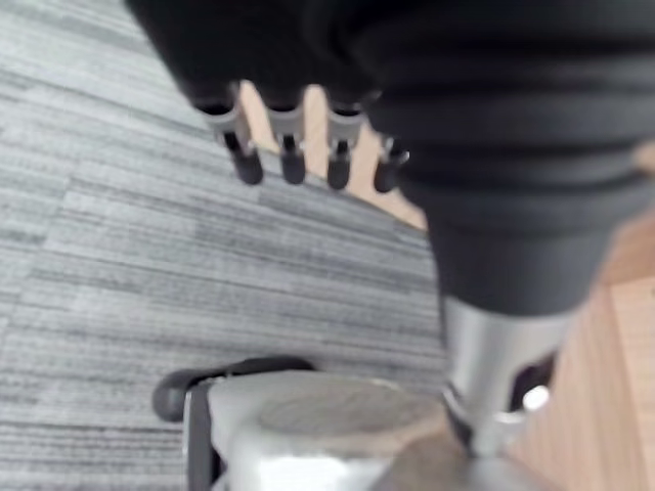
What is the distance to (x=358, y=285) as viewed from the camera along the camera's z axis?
19.12 inches

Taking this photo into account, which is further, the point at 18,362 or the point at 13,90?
the point at 13,90

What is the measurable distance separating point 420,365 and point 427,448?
16.29 inches

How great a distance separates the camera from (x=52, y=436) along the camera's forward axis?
0.31 meters

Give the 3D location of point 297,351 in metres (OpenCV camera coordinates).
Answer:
(-0.051, 0.133, 0.421)

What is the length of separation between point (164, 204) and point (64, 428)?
0.27 metres

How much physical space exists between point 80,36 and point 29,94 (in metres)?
0.12

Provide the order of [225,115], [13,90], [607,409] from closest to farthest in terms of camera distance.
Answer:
1. [225,115]
2. [13,90]
3. [607,409]

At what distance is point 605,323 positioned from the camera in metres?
0.54

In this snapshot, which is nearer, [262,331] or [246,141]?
[246,141]

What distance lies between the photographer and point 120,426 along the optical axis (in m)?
0.33

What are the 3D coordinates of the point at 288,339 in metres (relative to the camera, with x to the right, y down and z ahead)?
(-0.064, 0.117, 0.422)

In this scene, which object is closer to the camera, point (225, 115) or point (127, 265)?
point (225, 115)

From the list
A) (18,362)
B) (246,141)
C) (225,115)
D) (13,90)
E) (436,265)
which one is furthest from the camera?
(13,90)

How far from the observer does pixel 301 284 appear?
1.482 ft

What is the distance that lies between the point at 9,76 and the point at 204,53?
1.817ft

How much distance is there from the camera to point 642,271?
49.0 centimetres

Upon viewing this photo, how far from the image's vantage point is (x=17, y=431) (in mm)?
298

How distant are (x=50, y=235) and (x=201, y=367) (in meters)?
0.23

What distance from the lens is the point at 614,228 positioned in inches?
1.61

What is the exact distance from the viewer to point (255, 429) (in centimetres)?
13.3

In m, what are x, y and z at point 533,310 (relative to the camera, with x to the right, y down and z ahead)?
(0.028, 0.008, 0.043)

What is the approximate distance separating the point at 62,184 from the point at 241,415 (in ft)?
1.32
